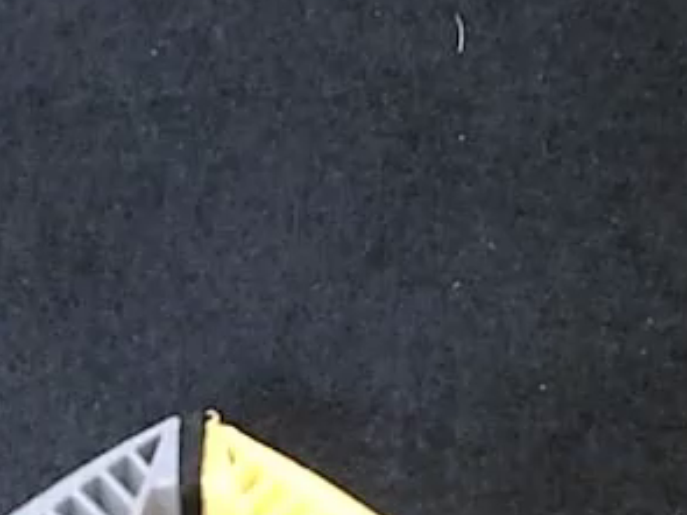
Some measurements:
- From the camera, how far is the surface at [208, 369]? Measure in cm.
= 13.4
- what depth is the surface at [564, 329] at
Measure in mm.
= 140
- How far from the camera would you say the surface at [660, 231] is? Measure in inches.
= 5.6
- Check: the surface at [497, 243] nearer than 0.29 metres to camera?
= Yes
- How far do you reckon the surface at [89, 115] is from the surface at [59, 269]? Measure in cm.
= 2.1
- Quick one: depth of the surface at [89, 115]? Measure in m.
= 0.137
